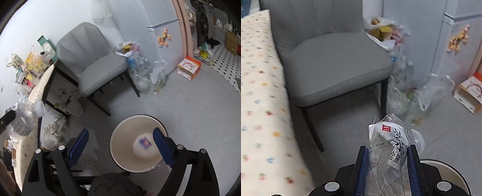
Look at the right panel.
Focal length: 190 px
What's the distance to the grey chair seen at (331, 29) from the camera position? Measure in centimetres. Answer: 93.8 centimetres
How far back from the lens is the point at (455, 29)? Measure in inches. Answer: 31.5 inches
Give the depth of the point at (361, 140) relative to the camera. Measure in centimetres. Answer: 101.0 centimetres
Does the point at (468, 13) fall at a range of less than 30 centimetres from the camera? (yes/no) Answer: no
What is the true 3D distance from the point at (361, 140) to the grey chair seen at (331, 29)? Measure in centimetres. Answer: 60.8 centimetres
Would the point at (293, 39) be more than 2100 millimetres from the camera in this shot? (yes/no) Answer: no
